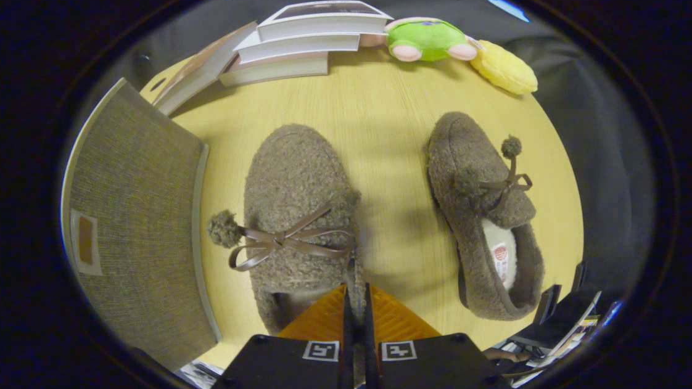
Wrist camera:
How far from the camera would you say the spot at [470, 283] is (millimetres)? 132 millimetres
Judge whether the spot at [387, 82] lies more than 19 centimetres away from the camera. yes
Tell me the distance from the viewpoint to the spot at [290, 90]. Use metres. 0.242 metres
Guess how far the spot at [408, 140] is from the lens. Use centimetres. 21.8 centimetres
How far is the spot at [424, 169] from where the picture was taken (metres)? 0.206 metres
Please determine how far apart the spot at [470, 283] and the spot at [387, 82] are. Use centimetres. 30.9 centimetres
